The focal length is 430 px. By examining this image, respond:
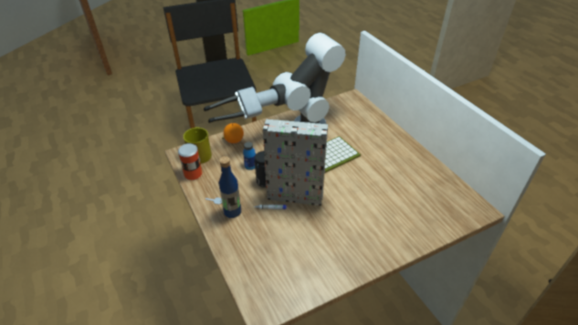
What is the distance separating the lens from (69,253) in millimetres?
2213

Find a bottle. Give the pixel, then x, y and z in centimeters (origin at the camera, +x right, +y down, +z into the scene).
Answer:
[229,190], at (-18.2, 8.5, 129.4)

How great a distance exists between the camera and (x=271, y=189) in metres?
1.40

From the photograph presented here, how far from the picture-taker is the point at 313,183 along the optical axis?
1352 mm

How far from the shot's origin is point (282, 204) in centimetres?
142.7

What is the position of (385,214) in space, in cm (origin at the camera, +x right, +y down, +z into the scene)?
(31.1, 17.0, 138.9)

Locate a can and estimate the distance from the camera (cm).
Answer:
[190, 162], 145.0 cm

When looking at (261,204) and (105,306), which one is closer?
(261,204)

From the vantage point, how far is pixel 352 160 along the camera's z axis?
1.58 meters

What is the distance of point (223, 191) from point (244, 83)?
4.509 feet

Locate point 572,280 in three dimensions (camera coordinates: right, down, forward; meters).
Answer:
(1.010, 0.424, 1.559)

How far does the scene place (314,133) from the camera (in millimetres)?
1223

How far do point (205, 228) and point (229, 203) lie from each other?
117mm

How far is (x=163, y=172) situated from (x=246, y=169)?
4.213 ft

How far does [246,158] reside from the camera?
1.51 m

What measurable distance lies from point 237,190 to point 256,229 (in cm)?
14.0

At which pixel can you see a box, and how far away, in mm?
(295, 161), 1300 mm

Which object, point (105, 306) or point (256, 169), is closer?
point (256, 169)

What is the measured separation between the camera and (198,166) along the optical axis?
1.49 metres
